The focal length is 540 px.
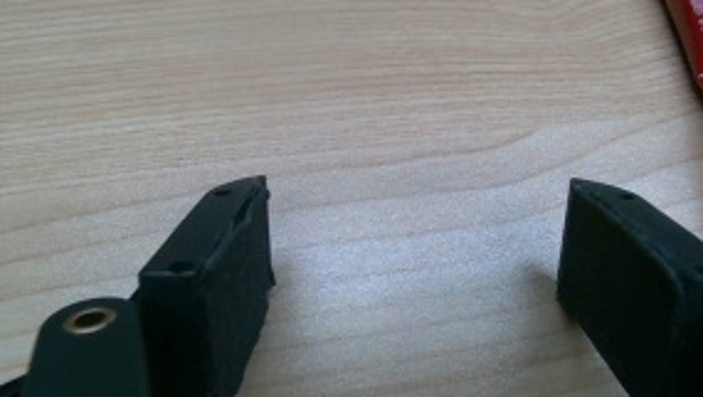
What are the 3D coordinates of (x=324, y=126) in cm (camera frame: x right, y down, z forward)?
(-0.6, -1.7, 12.8)

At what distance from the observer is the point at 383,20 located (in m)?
0.144

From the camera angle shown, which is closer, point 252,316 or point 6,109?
point 252,316

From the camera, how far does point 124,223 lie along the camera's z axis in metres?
0.116

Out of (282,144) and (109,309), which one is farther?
(282,144)

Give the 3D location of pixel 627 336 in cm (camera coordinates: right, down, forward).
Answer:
(3.8, 1.9, 7.3)

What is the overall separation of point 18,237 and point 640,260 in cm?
11.8

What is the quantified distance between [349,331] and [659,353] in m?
0.055

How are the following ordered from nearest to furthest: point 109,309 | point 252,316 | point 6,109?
point 109,309 < point 252,316 < point 6,109

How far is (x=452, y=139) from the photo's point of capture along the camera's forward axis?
12.5 cm

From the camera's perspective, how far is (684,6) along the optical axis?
13.4cm

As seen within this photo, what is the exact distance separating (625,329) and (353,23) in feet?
0.339

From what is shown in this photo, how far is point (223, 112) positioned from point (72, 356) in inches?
3.24

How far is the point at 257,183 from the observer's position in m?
0.090

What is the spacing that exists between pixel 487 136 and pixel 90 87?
99mm

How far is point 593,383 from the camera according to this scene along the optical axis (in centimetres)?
9.8

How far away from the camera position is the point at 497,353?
101 millimetres

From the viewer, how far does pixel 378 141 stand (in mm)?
125

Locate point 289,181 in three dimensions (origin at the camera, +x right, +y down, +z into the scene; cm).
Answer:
(-1.4, -0.4, 12.1)

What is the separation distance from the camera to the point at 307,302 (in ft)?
0.352

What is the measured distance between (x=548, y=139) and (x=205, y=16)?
96 mm

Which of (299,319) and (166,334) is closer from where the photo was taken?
(166,334)

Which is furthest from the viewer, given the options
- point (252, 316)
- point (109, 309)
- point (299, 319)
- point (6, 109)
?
point (6, 109)
